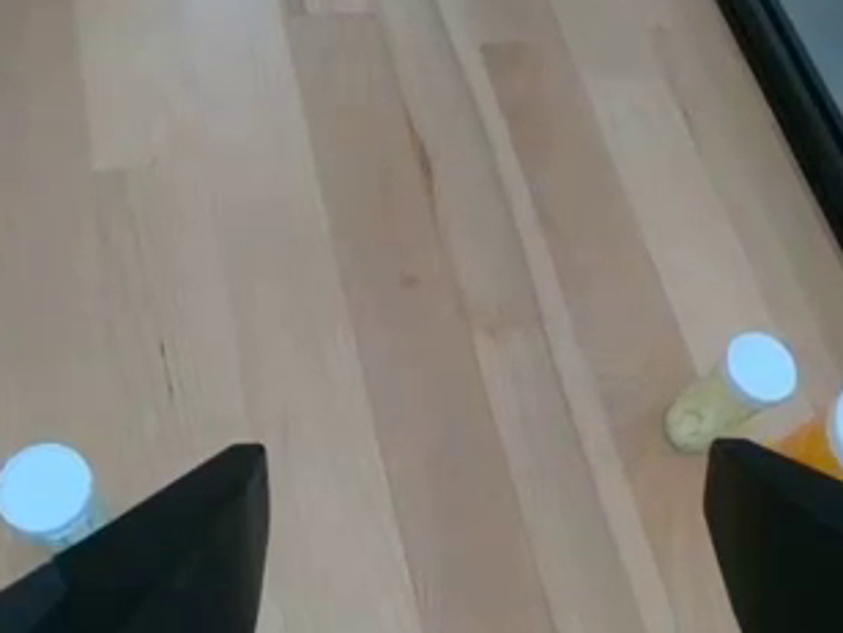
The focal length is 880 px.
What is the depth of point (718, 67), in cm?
46.8
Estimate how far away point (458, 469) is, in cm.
34.3
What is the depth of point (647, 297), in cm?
39.5
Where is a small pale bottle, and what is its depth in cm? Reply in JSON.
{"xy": [47, 505], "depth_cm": 25.1}
